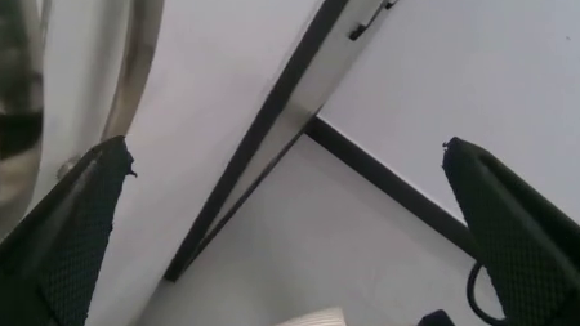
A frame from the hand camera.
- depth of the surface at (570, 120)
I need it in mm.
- 1133 millimetres
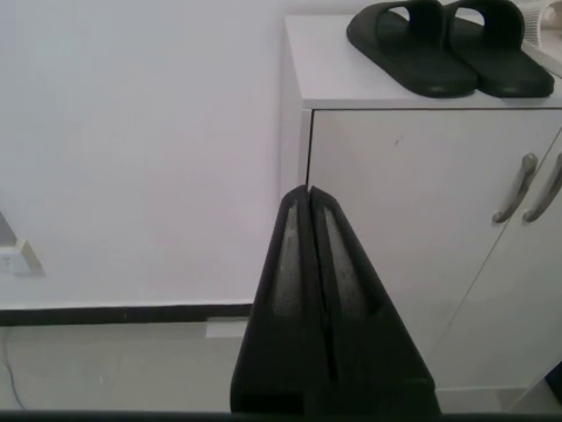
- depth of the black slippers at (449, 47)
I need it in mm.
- 382 millimetres
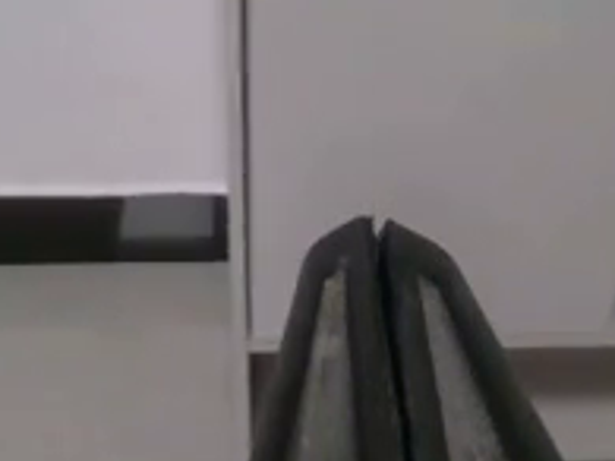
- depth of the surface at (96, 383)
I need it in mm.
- 805 millimetres
